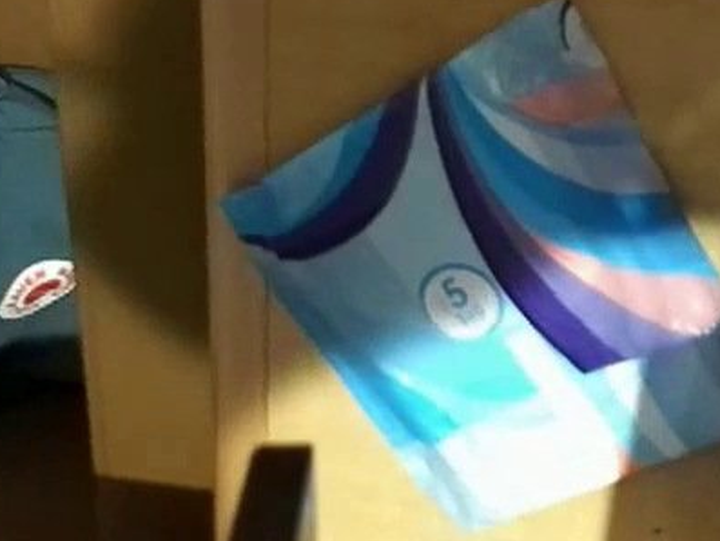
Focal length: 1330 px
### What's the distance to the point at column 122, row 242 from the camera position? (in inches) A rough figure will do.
20

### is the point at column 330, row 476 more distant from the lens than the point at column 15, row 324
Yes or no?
no

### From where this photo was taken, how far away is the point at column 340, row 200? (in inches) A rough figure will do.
14

